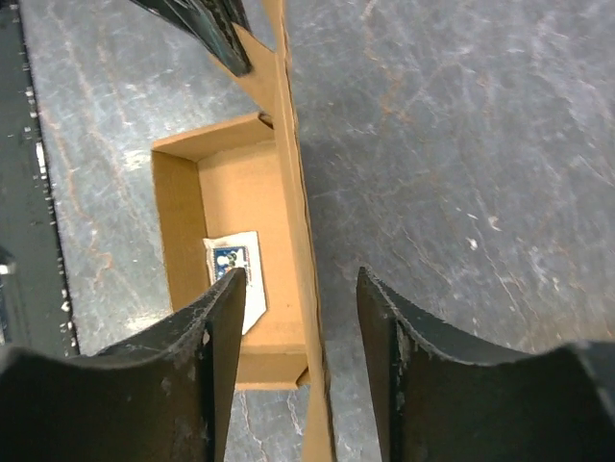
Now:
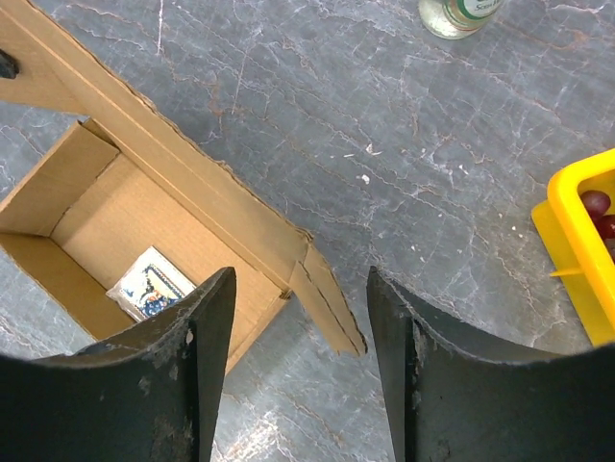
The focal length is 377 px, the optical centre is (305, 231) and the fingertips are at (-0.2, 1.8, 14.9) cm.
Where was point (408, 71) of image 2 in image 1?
[570, 172]
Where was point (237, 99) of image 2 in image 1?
[409, 107]
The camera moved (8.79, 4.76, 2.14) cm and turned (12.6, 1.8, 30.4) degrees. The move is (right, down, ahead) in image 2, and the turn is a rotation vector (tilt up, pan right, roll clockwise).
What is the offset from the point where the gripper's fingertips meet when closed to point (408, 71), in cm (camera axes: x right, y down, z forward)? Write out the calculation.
Match in image 1: (570, 172)
Lens distortion: small
Corrected for the turn = (570, 172) rotated by (-12.6, -1.8, -30.4) degrees = (501, 137)
Parallax in x = 501 − 408 = 93 px
Pixels from centre = 501 − 305 = 196 px
Depth = (focal length × move right − pixels from centre × move ahead) ÷ parallax = (377 × 8.79 − 196 × 2.14) ÷ 93 = (3313.83 − 419.44) ÷ 93 = 2894.39 ÷ 93 = 31.1 cm
Right of the camera = (x − centre x) × depth ÷ focal length = (408 − 305) × 31.1 ÷ 377 = 8.5 cm
Down from the camera = (y − centre y) × depth ÷ focal length = (71 − 231) × 31.1 ÷ 377 = -13.2 cm
Offset = (right, down, depth) − fingertips = (8.5, -13.2, 31.1) − (-0.2, 1.8, 14.9) = (8.7, -15.0, 16.2) cm
Between the fingers? no
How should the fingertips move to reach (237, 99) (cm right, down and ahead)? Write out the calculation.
Match in image 1: (409, 107)
Lens distortion: small
Corrected for the turn = (409, 107) rotated by (-12.6, -1.8, -30.4) degrees = (340, 161)
Parallax in x = 340 − 237 = 103 px
Pixels from centre = 340 − 305 = 35 px
Depth = (focal length × move right − pixels from centre × move ahead) ÷ parallax = (377 × 8.79 − 35 × 2.14) ÷ 103 = (3313.83 − 74.9) ÷ 103 = 3238.93 ÷ 103 = 31.4 cm
Right of the camera = (x − centre x) × depth ÷ focal length = (237 − 305) × 31.4 ÷ 377 = -5.7 cm
Down from the camera = (y − centre y) × depth ÷ focal length = (99 − 231) × 31.4 ÷ 377 = -11.0 cm
Offset = (right, down, depth) − fingertips = (-5.7, -11.0, 31.4) − (-0.2, 1.8, 14.9) = (-5.5, -12.8, 16.5) cm
Between the fingers? no
